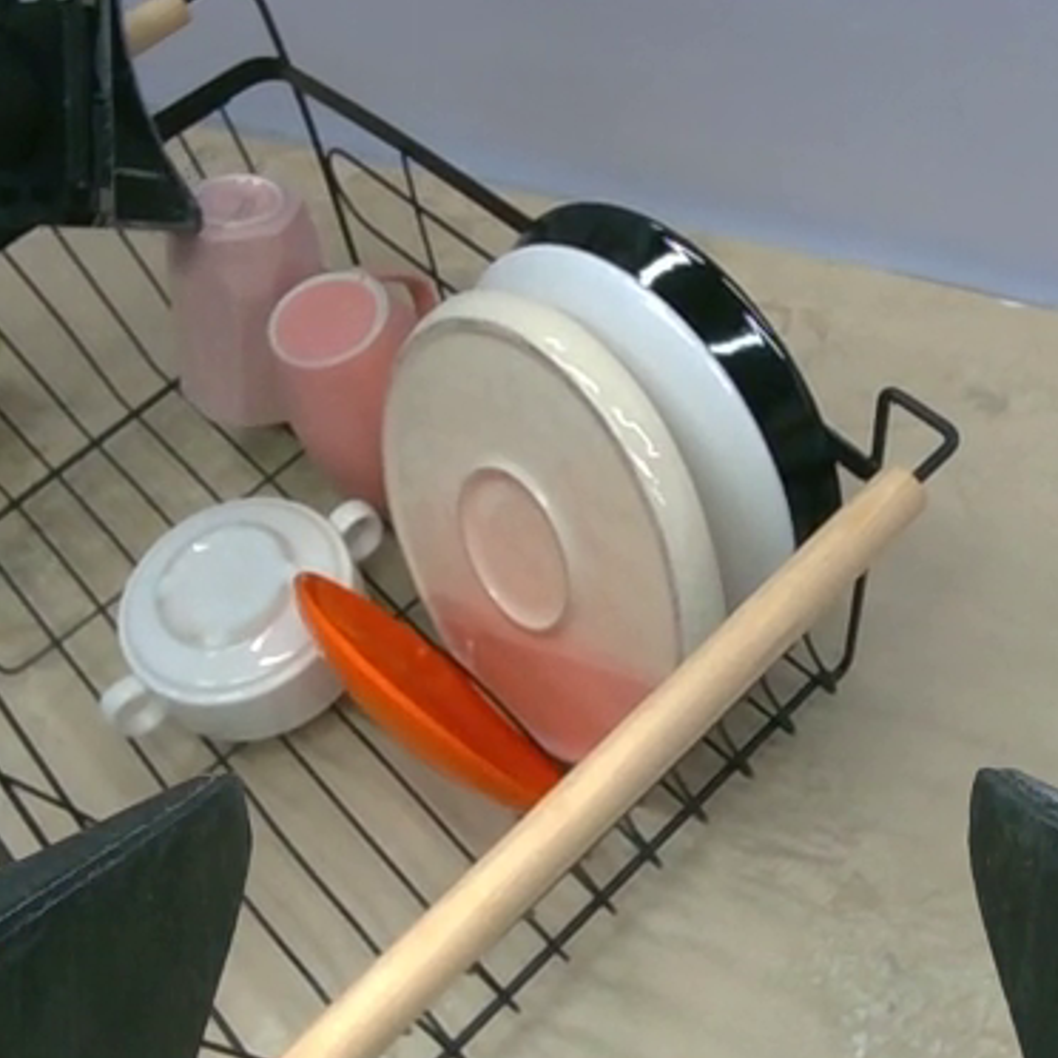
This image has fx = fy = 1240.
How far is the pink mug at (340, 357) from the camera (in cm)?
59.5
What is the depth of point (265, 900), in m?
0.541
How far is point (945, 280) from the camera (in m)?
0.688
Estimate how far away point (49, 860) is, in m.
0.105
